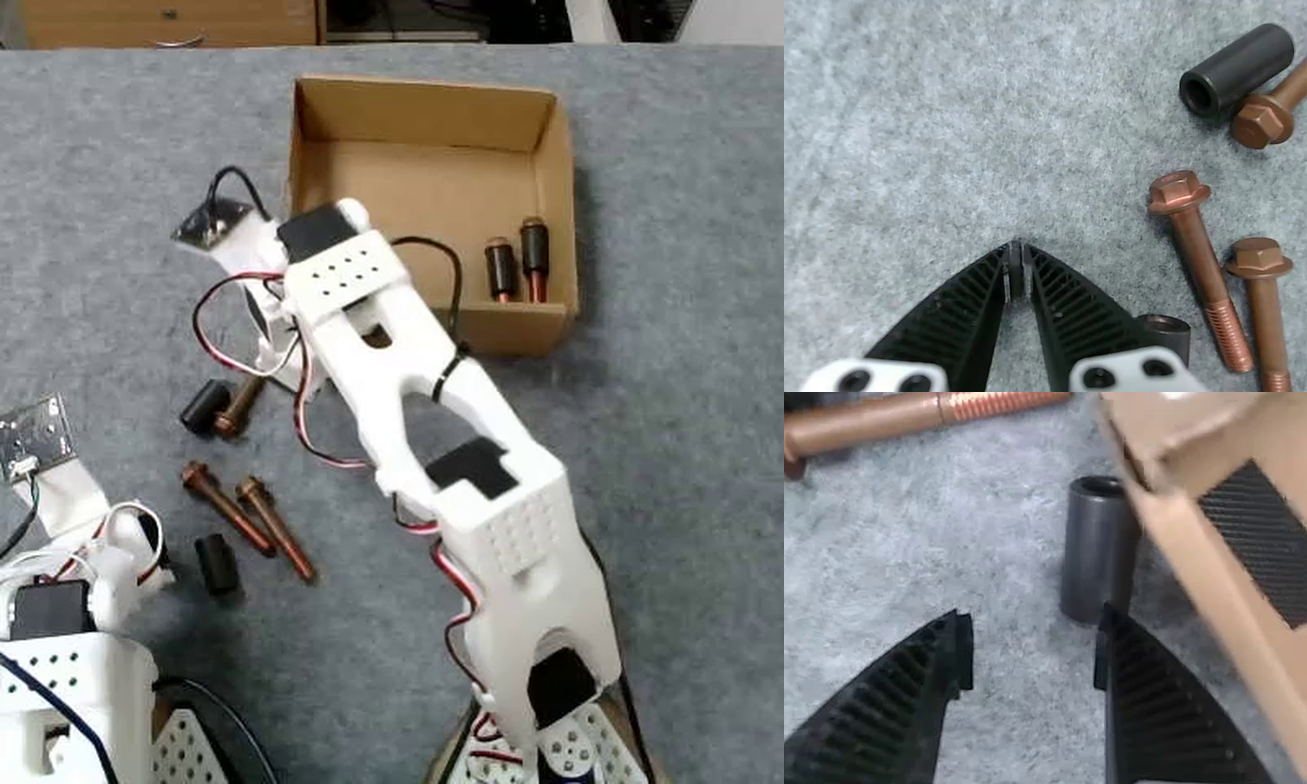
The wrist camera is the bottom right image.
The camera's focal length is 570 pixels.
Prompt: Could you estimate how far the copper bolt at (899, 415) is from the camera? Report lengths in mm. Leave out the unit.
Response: 120

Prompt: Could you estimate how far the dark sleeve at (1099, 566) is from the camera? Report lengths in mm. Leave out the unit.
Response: 133

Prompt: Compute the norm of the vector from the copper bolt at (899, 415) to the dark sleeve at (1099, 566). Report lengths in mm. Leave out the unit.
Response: 56

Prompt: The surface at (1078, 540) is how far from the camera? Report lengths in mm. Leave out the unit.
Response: 132

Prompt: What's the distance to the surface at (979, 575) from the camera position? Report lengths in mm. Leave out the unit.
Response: 150

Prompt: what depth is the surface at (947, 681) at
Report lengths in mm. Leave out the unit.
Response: 119

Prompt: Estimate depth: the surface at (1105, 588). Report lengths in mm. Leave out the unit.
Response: 136

